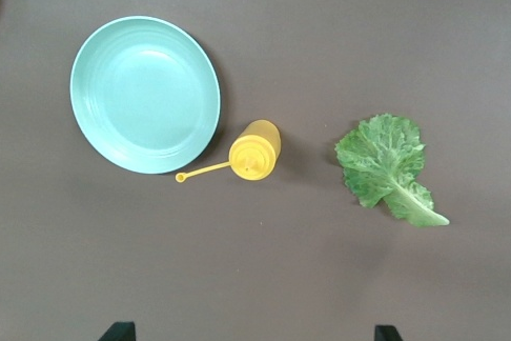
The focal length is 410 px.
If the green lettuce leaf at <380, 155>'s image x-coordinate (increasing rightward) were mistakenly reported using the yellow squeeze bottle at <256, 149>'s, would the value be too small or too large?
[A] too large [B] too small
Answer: B
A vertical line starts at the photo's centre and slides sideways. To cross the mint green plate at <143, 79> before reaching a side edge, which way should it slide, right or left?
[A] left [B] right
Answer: A
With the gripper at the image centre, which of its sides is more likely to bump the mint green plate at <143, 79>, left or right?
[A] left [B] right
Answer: A
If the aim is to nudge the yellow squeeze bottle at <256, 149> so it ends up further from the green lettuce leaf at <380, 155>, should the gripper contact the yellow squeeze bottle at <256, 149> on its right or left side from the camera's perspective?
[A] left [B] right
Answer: B
